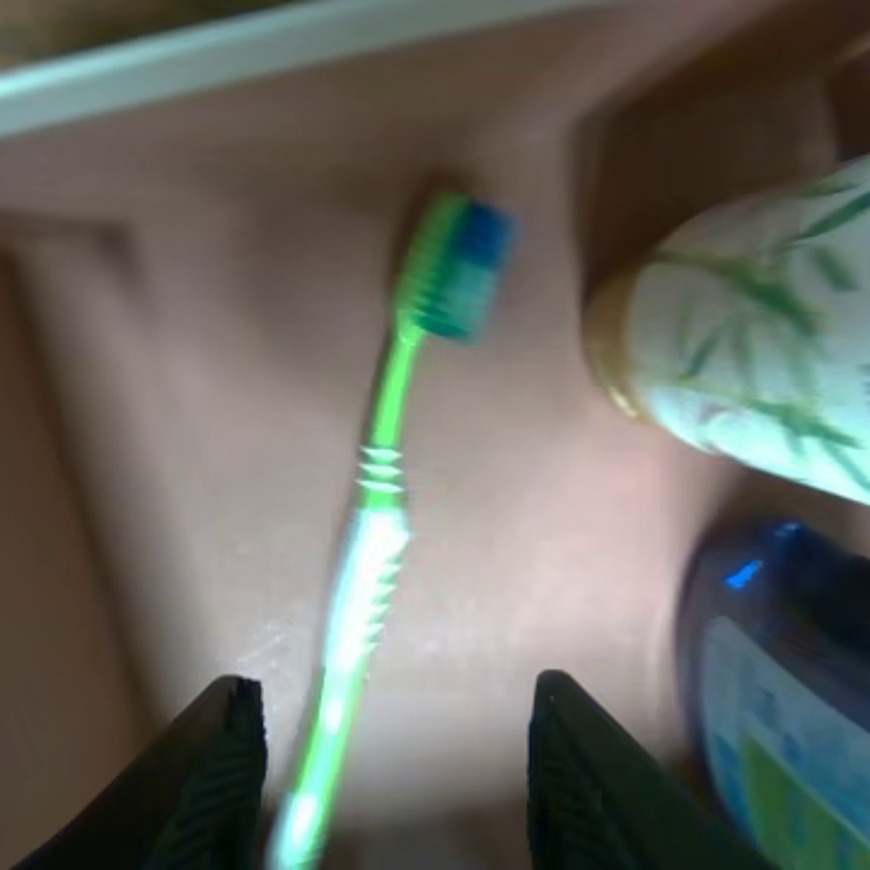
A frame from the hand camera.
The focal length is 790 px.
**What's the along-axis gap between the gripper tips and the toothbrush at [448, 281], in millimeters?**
Around 99 millimeters.

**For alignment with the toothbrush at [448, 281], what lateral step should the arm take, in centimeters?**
1.6 centimeters right.

